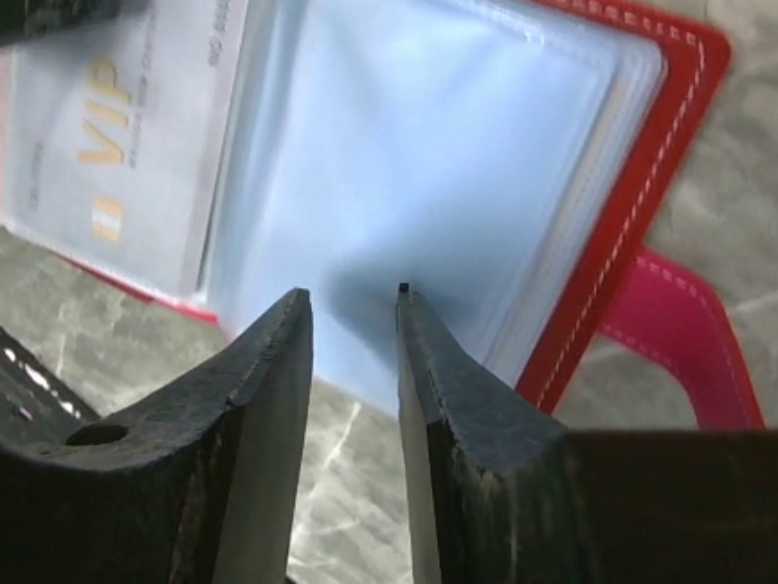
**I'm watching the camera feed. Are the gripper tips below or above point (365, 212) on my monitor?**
The gripper tips appear below point (365, 212) in the picture.

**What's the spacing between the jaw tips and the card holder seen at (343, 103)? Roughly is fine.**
I'd put it at 4 cm.

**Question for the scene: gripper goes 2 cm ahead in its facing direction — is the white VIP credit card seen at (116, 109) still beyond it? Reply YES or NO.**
YES.

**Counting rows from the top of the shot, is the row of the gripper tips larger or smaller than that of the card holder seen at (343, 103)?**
The row number is larger for the gripper tips.

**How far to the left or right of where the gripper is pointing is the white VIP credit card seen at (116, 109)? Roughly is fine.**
5 cm left, roughly.

